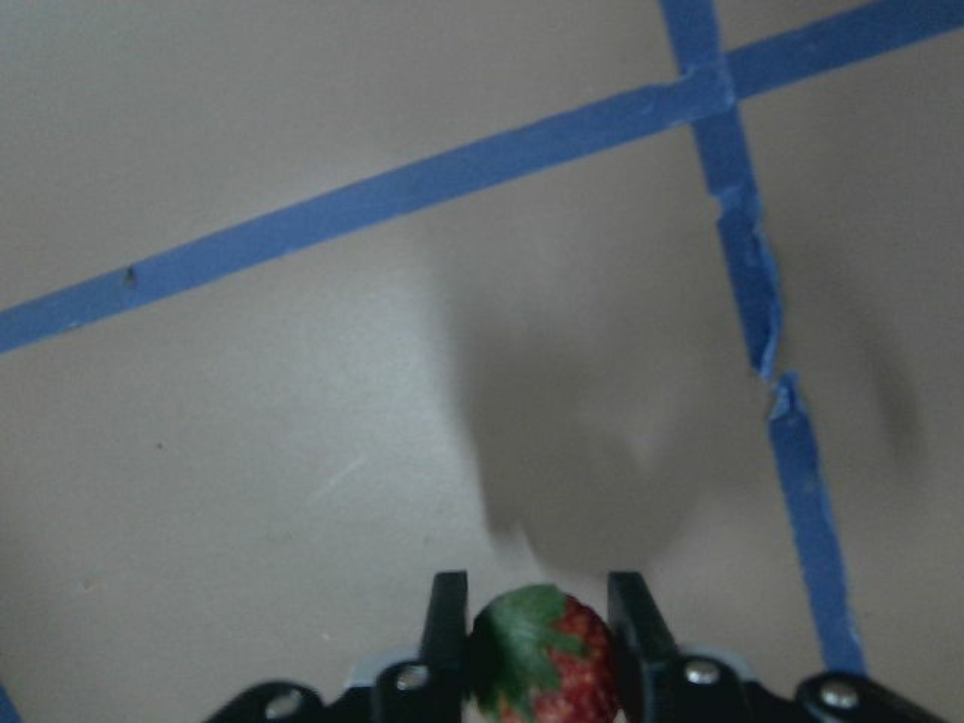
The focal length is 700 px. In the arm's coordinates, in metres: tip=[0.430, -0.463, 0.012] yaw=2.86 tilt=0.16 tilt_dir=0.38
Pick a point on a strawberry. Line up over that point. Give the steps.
Strawberry: at (539, 646)
Spot straight below the gripper: (540, 583)
Error right in the image ≈ 0.003 m
Error up in the image ≈ 0.014 m, ignoring height (the point only appears below the landing spot because of the viewpoint)
Image right, in the arm's axes = (cos(yaw), sin(yaw)) = (cos(2.86), sin(2.86)) = (-0.961, 0.278)
Image up, in the arm's axes = (-sin(yaw), cos(yaw)) = (-0.278, -0.961)
Move = error right × image right + error up × image up = 0.003 × (-0.961, 0.278) + 0.014 × (-0.278, -0.961) = (-0.007, -0.013) m
Goal = tip + move = (0.430, -0.463) + (-0.007, -0.013) = (0.423, -0.476) m
Length of the move = √((-0.007)² + (-0.013)²) = 0.015 m
Lined up before the move (within 0.02 m)? 0.015 < 0.02, so yes
